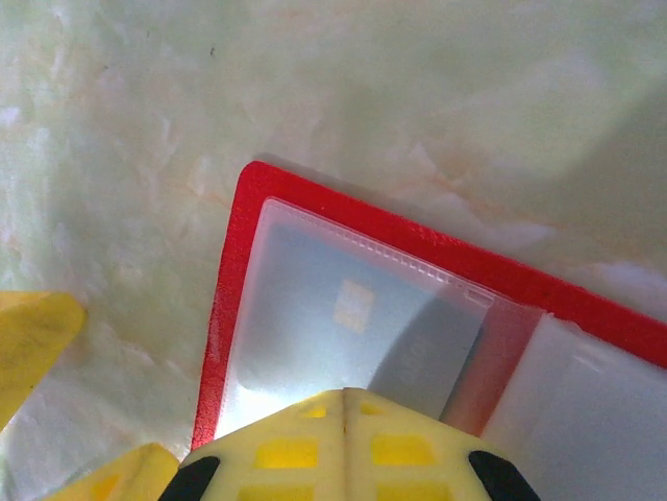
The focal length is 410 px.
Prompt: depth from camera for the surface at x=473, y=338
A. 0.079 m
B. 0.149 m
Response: A

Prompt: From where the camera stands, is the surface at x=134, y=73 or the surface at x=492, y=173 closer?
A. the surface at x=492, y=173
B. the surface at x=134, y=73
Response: A

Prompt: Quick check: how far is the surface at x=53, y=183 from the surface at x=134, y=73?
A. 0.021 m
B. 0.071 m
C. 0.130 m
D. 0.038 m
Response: B

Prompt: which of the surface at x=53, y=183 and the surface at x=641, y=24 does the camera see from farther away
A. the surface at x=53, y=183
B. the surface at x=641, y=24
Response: A

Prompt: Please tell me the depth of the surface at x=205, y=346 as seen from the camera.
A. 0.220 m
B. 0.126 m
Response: B

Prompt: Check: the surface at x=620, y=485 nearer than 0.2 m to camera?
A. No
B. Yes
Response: B

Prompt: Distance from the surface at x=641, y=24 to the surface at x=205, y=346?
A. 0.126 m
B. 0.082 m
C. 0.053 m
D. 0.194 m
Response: A

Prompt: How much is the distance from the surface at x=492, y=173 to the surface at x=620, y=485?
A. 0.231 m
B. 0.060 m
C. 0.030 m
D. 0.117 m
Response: B

